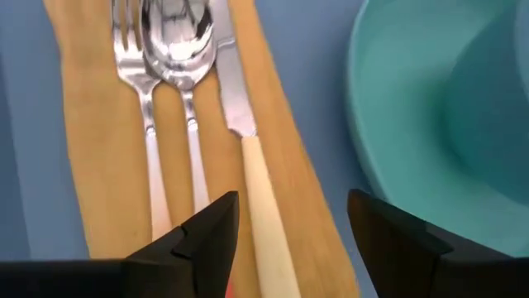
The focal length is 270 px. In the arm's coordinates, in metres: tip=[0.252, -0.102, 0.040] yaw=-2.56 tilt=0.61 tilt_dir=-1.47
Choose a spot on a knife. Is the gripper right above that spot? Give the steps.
Knife: at (278, 281)
Spot straight below the gripper: (262, 199)
Error right in the picture ≈ 0.007 m
Error up in the picture ≈ -0.042 m
Picture right, in the arm's axes = (cos(yaw), sin(yaw)) = (cos(-2.56), sin(-2.56)) = (-0.836, -0.549)
Picture up, in the arm's axes = (-sin(yaw), cos(yaw)) = (0.549, -0.836)
Move = error right · picture right + error up · picture up = 0.007 · (-0.836, -0.549) + (-0.042) · (0.549, -0.836) = (-0.029, 0.031) m
New position = tip + move = (0.252, -0.102) + (-0.029, 0.031) = (0.223, -0.071) m
Length of the move = √((-0.029)² + 0.031²) = 0.042 m
Lined up (within 0.02 m)? 0.042 ≥ 0.02, so no
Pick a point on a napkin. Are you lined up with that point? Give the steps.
Napkin: at (102, 103)
Spot straight below the gripper: (262, 199)
Error right in the picture ≈ -0.086 m
Error up in the picture ≈ 0.049 m
Picture right, in the arm's axes = (cos(yaw), sin(yaw)) = (cos(-2.56), sin(-2.56)) = (-0.836, -0.549)
Picture up, in the arm's axes = (-sin(yaw), cos(yaw)) = (0.549, -0.836)
Move = error right · picture right + error up · picture up = -0.086 · (-0.836, -0.549) + 0.049 · (0.549, -0.836) = (0.099, 0.006) m
New position = tip + move = (0.252, -0.102) + (0.099, 0.006) = (0.351, -0.096) m
Length of the move = √(0.099² + 0.006²) = 0.099 m
Lined up (within 0.02 m)? 0.099 ≥ 0.02, so no
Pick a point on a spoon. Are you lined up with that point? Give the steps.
Spoon: at (175, 20)
Spot straight below the gripper: (262, 199)
Error right in the picture ≈ -0.052 m
Error up in the picture ≈ 0.106 m
Picture right, in the arm's axes = (cos(yaw), sin(yaw)) = (cos(-2.56), sin(-2.56)) = (-0.836, -0.549)
Picture up, in the arm's axes = (-sin(yaw), cos(yaw)) = (0.549, -0.836)
Move = error right · picture right + error up · picture up = -0.052 · (-0.836, -0.549) + 0.106 · (0.549, -0.836) = (0.102, -0.060) m
New position = tip + move = (0.252, -0.102) + (0.102, -0.060) = (0.354, -0.162) m
Length of the move = √(0.102² + (-0.060)²) = 0.118 m
Lined up (within 0.02 m)? 0.118 ≥ 0.02, so no
